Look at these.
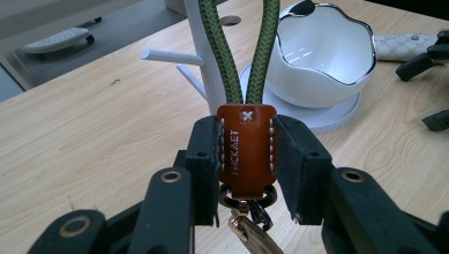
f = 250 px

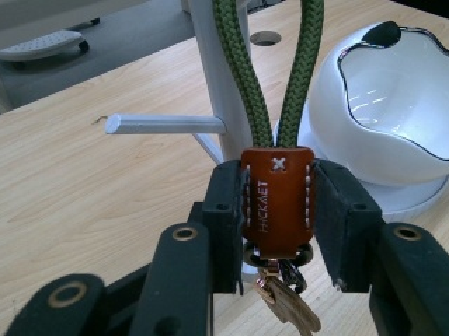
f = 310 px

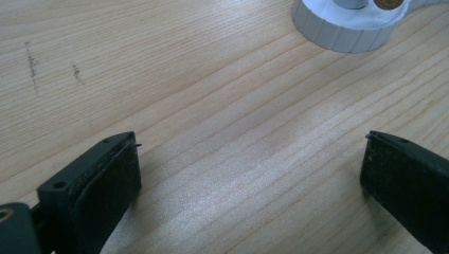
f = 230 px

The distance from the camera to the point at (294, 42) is 13 centimeters.
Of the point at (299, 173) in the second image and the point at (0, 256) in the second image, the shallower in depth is the point at (299, 173) in the second image.
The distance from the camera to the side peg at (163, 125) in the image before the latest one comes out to 11 centimeters.
